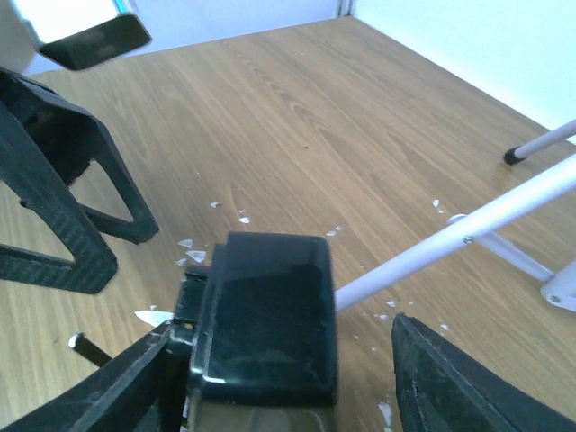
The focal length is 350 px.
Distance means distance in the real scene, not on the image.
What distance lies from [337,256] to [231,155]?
0.173 m

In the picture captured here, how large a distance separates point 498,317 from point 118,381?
312mm

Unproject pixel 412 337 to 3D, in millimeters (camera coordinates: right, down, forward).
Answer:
(29, 29, 84)

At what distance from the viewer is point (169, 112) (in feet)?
1.469

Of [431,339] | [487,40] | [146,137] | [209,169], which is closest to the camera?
[431,339]

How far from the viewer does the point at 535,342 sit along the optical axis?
0.914 ft

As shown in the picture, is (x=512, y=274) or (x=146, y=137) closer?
(x=512, y=274)

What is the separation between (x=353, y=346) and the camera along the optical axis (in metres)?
0.267

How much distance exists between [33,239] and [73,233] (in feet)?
0.761

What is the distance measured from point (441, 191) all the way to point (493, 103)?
239 millimetres

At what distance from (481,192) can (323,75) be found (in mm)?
291

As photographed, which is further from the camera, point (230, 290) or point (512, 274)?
point (512, 274)

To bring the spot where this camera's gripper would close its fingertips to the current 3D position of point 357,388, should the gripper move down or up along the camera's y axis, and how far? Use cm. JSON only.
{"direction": "down", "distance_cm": 8.8}

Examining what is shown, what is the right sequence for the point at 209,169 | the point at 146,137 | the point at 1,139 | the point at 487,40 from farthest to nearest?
the point at 487,40 > the point at 146,137 > the point at 209,169 > the point at 1,139

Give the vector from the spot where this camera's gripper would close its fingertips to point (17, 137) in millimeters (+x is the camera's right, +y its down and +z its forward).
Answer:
(-93, -60, 23)

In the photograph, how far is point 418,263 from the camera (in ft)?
0.633

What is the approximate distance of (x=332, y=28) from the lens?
66.5 cm

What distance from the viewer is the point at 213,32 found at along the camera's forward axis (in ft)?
2.068

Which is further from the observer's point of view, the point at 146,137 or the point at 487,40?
the point at 487,40

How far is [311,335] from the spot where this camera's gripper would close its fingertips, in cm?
1.9

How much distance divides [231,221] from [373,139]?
0.218 meters

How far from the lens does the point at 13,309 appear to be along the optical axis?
0.874 ft

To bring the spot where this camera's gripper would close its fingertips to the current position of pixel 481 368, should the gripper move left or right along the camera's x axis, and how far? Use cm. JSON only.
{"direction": "right", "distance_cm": 3.6}

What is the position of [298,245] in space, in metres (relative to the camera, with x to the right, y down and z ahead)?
(0.002, 0.007, 0.094)

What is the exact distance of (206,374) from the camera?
0.070 meters

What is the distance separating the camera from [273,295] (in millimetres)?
82

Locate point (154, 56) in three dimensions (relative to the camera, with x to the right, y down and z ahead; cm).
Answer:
(-21.0, -25.1, 54.4)
